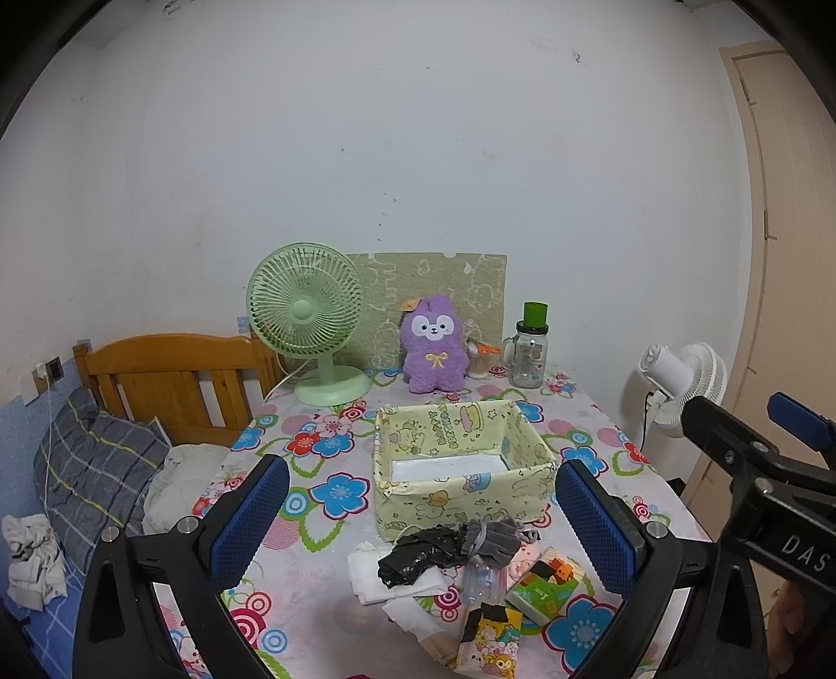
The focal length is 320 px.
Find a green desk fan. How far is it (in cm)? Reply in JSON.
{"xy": [306, 298], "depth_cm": 50.6}
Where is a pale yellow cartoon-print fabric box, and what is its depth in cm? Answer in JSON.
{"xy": [497, 428], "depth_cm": 45.8}
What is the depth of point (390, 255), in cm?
71.2
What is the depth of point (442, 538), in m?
0.29
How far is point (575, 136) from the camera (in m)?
0.60
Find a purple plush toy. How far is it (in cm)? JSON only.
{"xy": [431, 331], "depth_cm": 68.6}
